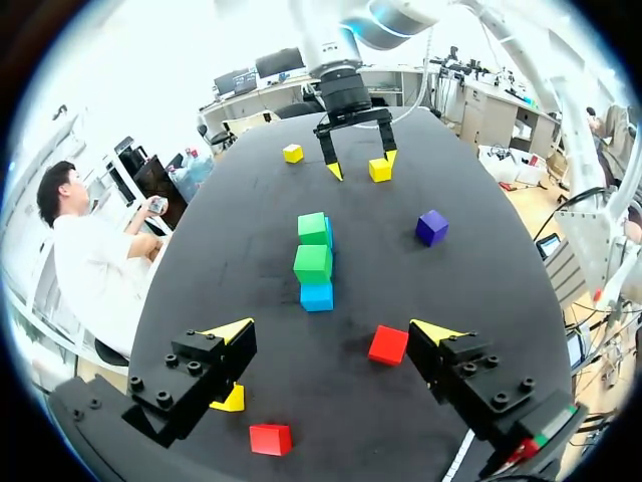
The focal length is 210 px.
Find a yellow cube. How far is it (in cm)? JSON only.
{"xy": [379, 170], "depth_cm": 33.6}
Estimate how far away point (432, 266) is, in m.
0.242
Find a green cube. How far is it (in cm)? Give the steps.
Location: (313, 261)
Endpoints: (312, 245), (312, 283)
Span in the image = 283 - 245 = 38 px
Physical span: about 3.8 cm
Depth = focal length * physical span / span in the image = 210 * 3.8 / 38 = 21.0 cm
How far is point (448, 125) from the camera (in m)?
1.860
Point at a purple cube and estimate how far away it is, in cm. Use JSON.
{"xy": [431, 225], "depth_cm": 24.2}
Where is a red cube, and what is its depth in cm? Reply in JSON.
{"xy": [386, 348], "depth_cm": 16.8}
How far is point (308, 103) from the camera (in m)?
1.440
